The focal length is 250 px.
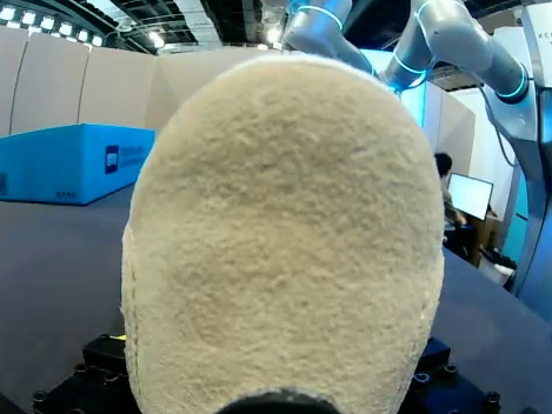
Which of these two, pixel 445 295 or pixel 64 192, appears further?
pixel 64 192

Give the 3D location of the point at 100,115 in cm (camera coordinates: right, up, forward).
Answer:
(-172.7, 96.4, 191.8)

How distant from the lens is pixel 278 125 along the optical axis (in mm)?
44

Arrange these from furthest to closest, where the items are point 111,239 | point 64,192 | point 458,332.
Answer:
point 64,192
point 111,239
point 458,332

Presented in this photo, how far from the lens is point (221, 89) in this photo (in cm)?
4.6

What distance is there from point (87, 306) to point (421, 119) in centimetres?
197.8

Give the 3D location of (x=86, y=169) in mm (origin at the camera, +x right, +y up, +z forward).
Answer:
(-316, 71, 327)

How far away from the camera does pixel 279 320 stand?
0.043 metres

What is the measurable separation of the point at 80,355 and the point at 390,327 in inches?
5.84

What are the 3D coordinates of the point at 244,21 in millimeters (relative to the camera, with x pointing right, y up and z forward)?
(-702, 4458, 4699)

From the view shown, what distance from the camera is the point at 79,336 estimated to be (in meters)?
0.098

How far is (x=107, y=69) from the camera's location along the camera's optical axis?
70.74 inches

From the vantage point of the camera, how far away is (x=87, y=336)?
10.1 cm

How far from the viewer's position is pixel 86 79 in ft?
5.356

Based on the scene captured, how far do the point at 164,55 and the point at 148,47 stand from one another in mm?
4225

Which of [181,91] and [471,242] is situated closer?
[471,242]

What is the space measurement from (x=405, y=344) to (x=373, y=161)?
41mm

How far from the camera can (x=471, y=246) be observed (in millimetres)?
1857

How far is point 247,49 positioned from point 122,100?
1377 millimetres

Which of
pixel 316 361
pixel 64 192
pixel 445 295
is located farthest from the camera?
pixel 64 192

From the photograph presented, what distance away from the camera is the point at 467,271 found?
0.934ft

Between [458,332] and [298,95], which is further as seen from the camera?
[458,332]

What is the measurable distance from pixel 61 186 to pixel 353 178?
0.471 meters
